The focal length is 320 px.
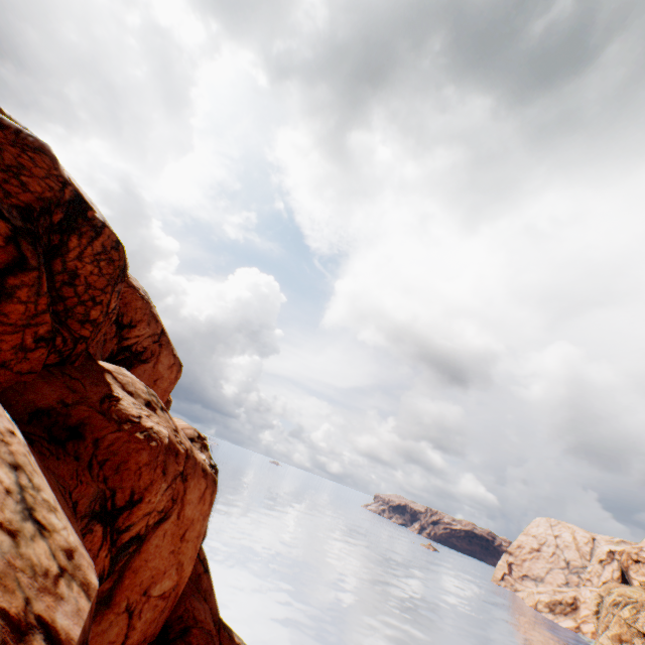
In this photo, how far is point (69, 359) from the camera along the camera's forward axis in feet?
42.3

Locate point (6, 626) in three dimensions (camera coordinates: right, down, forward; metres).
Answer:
(-2.82, 2.71, 2.88)

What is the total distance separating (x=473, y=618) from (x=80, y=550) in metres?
87.8

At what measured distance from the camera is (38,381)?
1138cm

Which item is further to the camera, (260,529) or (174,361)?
(260,529)

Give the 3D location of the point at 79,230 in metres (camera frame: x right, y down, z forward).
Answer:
(-9.35, -3.54, 12.38)

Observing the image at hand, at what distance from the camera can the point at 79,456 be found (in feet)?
38.3

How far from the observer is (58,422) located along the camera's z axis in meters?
11.5

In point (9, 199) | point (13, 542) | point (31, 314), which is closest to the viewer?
point (13, 542)

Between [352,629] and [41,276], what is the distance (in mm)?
52286

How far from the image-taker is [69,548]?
177 inches

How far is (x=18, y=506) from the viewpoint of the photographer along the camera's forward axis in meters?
4.09

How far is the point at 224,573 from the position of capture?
43.2 metres

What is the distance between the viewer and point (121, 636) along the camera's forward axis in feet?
50.3

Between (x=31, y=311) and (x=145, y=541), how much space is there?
13.0 m

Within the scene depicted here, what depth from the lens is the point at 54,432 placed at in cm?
1127

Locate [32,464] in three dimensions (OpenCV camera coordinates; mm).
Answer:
(-4524, 2211, 5035)

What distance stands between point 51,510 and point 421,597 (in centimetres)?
8422

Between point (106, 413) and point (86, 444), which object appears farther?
point (106, 413)

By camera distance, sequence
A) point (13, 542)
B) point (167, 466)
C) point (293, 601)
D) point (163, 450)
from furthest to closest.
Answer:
point (293, 601), point (167, 466), point (163, 450), point (13, 542)

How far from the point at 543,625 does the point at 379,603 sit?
194 feet

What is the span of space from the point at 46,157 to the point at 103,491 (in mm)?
12000

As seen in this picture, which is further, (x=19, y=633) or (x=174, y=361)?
(x=174, y=361)
